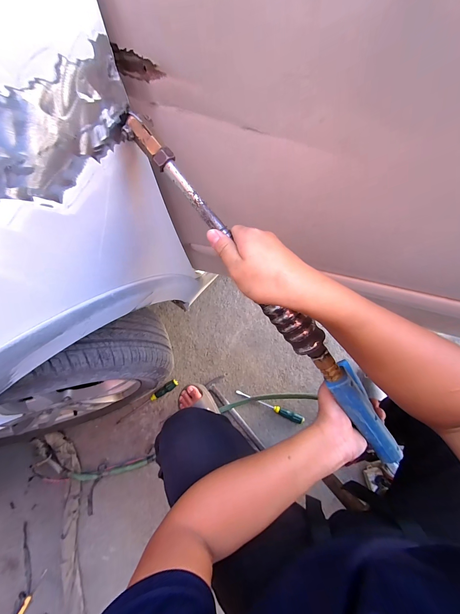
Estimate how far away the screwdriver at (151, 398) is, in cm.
88.2
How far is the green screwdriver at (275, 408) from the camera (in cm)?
89.7
